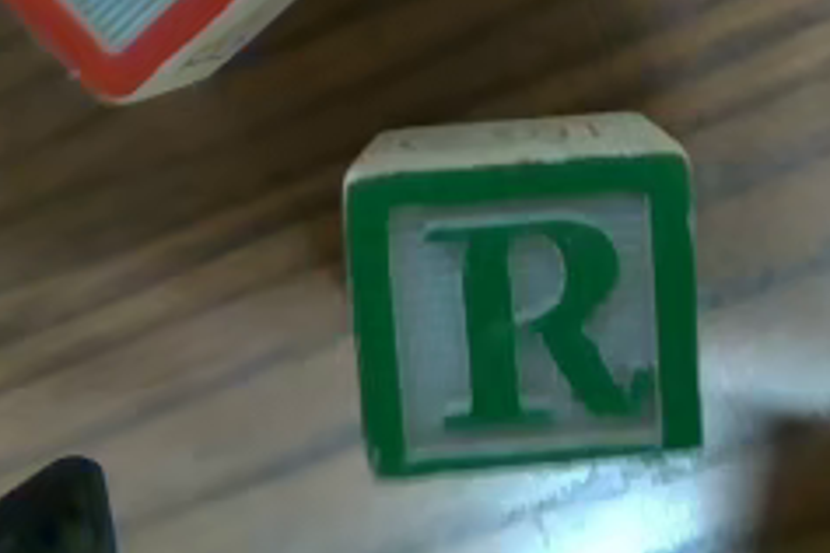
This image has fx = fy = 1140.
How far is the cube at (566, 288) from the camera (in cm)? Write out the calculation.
True size ≈ 3.0 cm
Edges: (351, 307), (696, 278)
Size in pixels = √((696 − 351)² + (307 − 278)²) = 346 px
Depth = focal length × true size / size in pixels = 1140 × 3.0 / 346 = 9.9 cm
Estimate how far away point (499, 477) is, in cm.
13.1
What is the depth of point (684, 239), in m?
0.097
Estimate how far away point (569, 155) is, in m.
0.096
